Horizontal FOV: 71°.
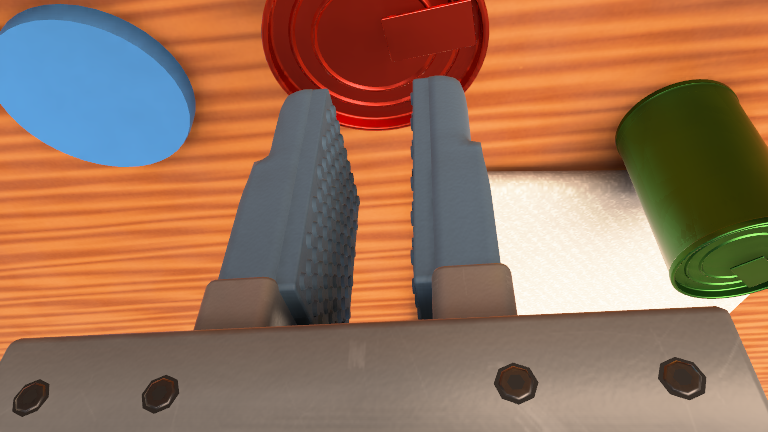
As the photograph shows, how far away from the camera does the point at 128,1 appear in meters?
0.231

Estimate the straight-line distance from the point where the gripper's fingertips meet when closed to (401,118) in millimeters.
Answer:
43

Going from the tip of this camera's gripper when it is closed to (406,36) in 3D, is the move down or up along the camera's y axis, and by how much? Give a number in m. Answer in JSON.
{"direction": "up", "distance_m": 0.032}

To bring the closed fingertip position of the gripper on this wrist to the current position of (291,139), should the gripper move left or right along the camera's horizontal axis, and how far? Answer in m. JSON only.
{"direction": "left", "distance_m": 0.018}

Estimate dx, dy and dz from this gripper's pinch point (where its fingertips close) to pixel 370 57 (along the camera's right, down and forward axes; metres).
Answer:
(-0.004, -0.029, 0.024)

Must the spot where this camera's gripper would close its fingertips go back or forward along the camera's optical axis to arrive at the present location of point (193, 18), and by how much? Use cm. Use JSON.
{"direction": "forward", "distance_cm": 10.7}

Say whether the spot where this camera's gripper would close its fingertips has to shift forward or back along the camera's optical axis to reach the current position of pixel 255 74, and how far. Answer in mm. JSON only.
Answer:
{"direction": "forward", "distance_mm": 131}

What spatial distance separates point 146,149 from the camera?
284 millimetres

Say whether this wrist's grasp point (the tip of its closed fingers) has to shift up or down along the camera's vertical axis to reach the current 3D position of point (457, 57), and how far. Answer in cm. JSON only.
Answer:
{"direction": "up", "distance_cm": 2.9}

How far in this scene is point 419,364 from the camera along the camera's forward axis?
0.064 meters

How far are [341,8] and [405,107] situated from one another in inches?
1.50

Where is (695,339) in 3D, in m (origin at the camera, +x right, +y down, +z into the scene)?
(0.036, 0.014, 0.062)

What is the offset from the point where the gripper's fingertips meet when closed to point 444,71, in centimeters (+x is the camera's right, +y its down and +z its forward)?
(1.8, -2.6, 2.8)

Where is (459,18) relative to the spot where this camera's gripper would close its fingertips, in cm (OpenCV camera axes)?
(2.0, -3.6, 1.2)

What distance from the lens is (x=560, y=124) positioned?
29.1 centimetres

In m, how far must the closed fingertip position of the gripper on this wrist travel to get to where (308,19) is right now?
0.043

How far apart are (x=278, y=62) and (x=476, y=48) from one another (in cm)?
5.6

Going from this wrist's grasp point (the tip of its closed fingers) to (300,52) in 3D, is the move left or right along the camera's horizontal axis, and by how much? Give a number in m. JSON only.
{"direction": "left", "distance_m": 0.023}

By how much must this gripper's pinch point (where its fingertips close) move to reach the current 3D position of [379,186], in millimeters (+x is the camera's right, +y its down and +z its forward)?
(-2, -1, 197)

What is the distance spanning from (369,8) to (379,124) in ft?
0.126
